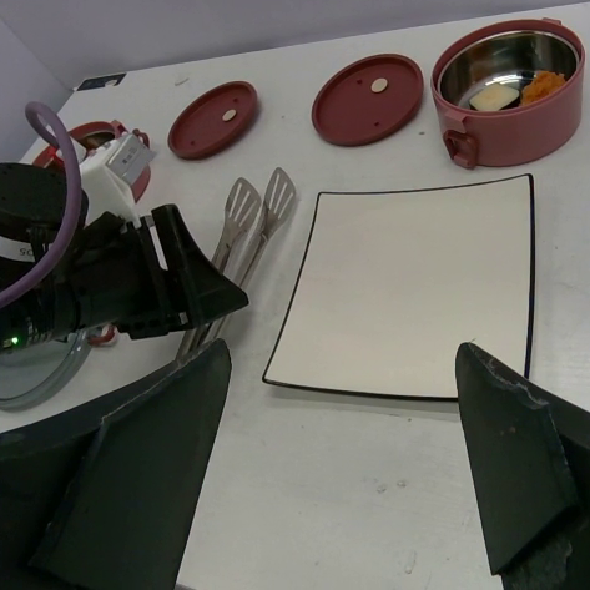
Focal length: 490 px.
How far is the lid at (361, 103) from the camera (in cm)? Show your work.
Actual size ≈ 14.2 cm
Edges: (316, 127), (420, 74)
Apparent size = sqrt((420 - 316)^2 + (127 - 74)^2) = 117 px
Distance = focal length * actual size / apparent size = 490 * 14.2 / 117 = 59.5 cm
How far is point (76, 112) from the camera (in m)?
0.858
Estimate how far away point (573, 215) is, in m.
0.435
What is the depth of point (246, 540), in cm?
37.0
